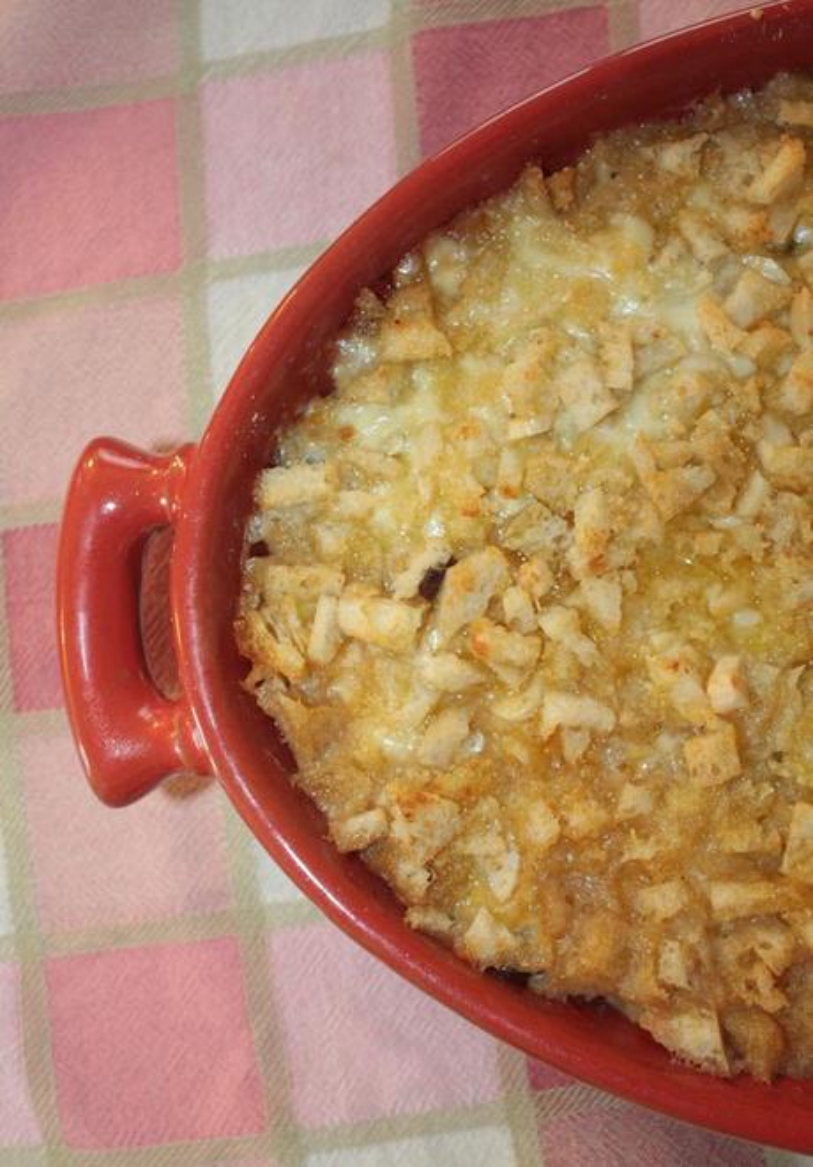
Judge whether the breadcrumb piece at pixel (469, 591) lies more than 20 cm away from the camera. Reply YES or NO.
YES
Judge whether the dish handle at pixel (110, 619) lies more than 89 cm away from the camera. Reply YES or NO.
NO
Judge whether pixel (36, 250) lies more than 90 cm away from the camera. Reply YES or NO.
NO
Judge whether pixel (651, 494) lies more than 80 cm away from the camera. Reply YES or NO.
NO
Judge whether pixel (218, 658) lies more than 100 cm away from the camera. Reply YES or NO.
NO
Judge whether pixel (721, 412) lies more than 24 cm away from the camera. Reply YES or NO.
YES
